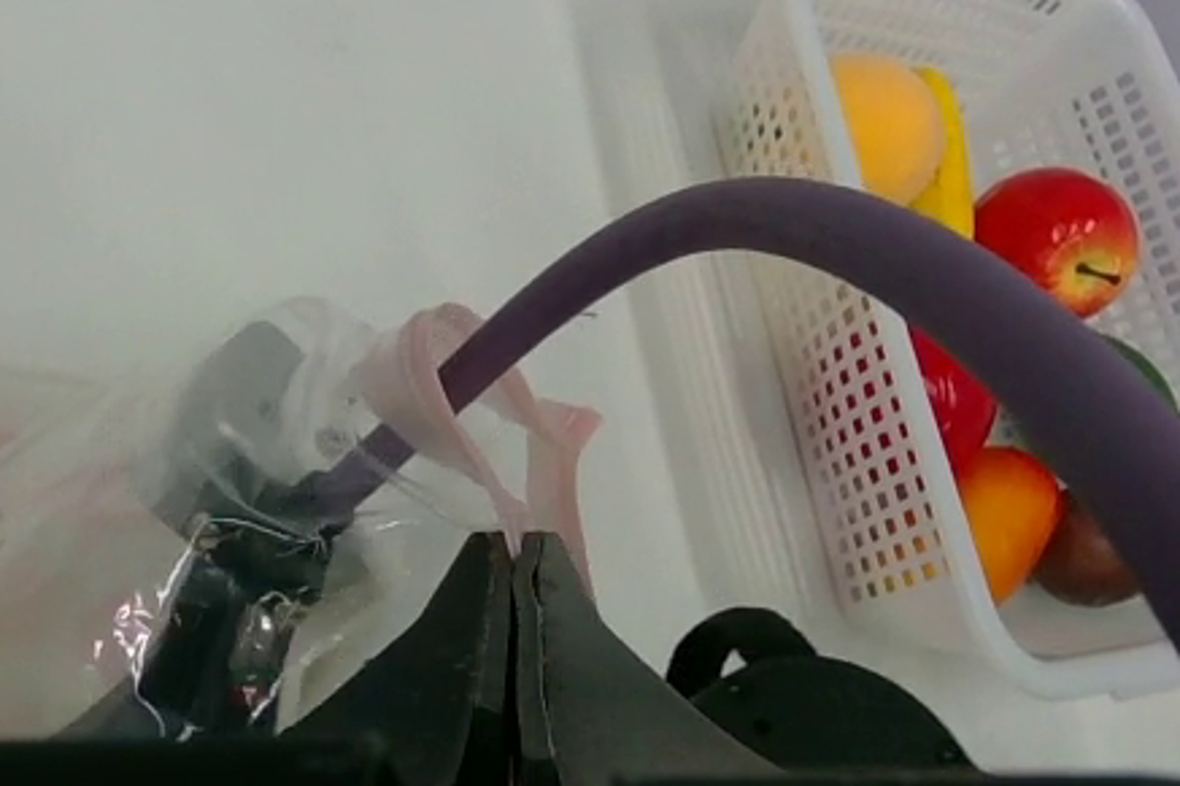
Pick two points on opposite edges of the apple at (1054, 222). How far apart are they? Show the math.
Real size ≈ 7.8 cm
Opposite edges: (999, 182), (1130, 278)
Size in the image = sqrt((1130 - 999)^2 + (278 - 182)^2) = 162 px
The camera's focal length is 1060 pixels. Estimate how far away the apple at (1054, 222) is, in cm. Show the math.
Depth = focal length * real size / size in the image = 1060 * 7.8 / 162 = 51.0 cm
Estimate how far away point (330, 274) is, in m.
0.411
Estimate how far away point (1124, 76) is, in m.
0.553
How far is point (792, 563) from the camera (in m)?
0.462
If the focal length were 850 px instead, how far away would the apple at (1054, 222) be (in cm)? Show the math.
Depth = focal length * real size / size in the image = 850 * 7.8 / 162 = 40.9 cm
